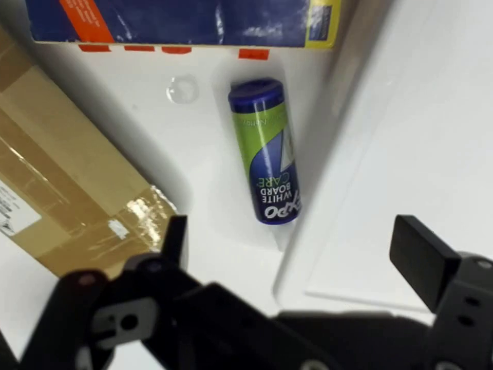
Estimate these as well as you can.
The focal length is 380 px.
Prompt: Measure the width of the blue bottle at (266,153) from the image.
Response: The blue bottle at (266,153): about 0.051 m.

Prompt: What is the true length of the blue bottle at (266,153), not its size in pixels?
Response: It's 0.153 m long.

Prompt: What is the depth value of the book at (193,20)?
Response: Maybe 0.296 m.

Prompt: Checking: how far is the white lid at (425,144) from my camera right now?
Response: Roughly 0.268 m from the viewpoint.

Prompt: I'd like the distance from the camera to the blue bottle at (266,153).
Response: 0.363 m or so.

